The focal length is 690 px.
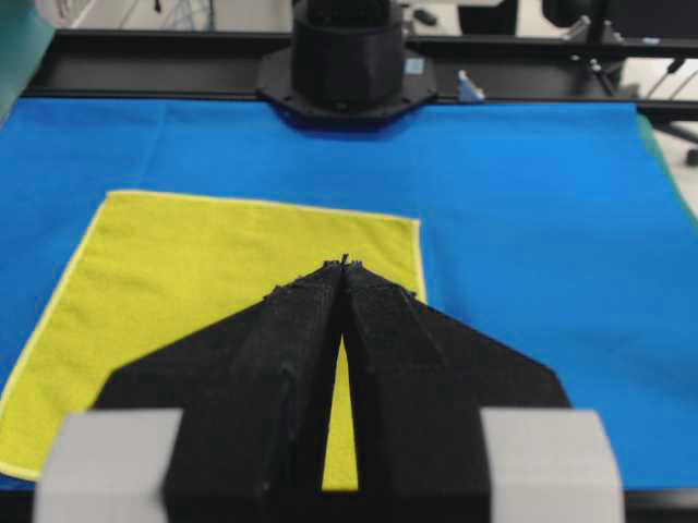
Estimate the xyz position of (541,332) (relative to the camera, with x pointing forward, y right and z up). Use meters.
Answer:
(0.465, 0.137, -0.051)

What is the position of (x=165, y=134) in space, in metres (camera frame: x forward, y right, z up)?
(0.653, -0.161, 0.116)

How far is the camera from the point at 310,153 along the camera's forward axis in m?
0.632

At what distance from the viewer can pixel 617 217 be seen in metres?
0.562

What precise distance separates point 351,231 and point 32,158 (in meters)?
0.302

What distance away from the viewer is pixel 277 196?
0.585 m

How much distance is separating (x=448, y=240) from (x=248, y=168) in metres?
0.193

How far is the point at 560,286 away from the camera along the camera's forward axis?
1.640 ft

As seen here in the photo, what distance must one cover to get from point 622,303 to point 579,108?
267 millimetres

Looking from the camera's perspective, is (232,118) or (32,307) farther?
(232,118)

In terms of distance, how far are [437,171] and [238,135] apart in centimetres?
19.0

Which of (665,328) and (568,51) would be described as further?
(568,51)

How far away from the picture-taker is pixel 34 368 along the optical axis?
16.84 inches

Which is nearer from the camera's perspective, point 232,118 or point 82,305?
point 82,305

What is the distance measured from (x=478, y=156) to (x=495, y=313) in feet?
0.648

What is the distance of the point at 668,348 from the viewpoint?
17.91 inches

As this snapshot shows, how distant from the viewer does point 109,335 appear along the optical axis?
44.6 centimetres

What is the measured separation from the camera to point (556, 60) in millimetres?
785

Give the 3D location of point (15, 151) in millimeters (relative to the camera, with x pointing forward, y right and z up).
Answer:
(622, -289, 95)

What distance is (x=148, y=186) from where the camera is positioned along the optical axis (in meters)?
0.594

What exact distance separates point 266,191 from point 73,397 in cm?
24.6
